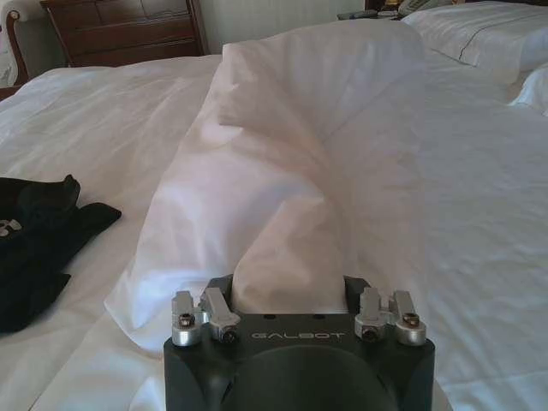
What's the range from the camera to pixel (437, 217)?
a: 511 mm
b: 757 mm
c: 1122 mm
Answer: a: 511 mm
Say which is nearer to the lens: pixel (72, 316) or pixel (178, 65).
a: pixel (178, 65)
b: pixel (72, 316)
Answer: b: pixel (72, 316)
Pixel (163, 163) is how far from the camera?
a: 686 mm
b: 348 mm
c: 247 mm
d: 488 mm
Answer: a: 686 mm
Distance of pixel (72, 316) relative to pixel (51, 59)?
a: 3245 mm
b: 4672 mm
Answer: a: 3245 mm
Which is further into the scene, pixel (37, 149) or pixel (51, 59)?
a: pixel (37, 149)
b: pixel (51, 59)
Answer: b: pixel (51, 59)
